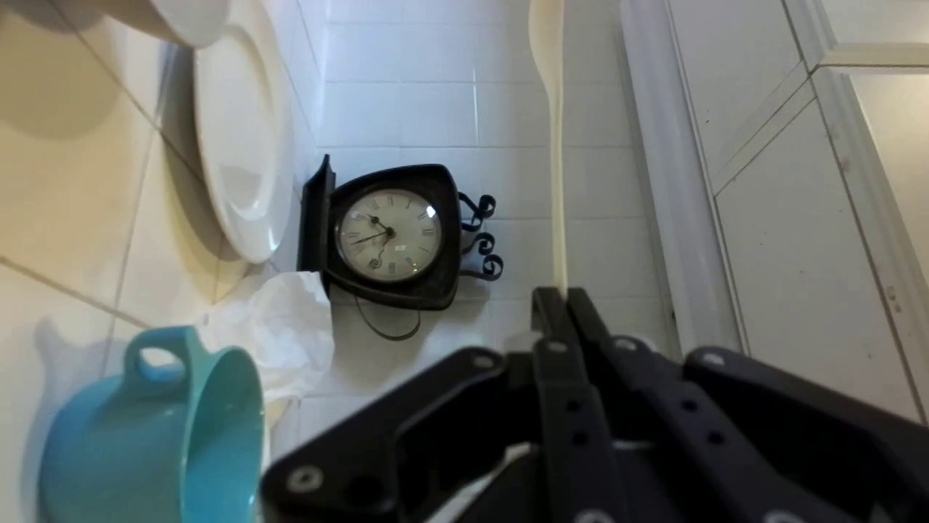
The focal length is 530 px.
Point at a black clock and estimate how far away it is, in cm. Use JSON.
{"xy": [392, 236], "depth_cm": 66.9}
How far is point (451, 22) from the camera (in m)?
0.838
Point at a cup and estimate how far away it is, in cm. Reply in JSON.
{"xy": [123, 451], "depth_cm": 20.5}
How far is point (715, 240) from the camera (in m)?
0.607
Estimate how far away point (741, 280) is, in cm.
56.2
